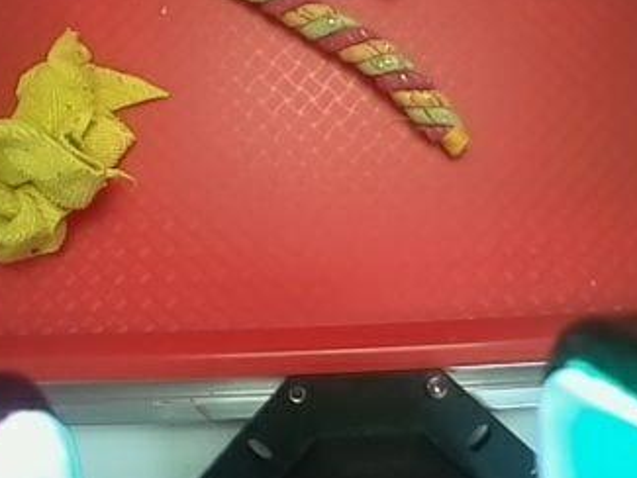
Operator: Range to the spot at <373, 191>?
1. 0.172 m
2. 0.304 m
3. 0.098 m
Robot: 2
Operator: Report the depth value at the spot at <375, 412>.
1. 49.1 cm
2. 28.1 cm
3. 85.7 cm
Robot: 2
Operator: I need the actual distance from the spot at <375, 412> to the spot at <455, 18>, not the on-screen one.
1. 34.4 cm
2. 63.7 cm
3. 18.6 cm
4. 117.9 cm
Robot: 3
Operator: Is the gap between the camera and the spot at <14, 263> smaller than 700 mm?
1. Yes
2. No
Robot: 1
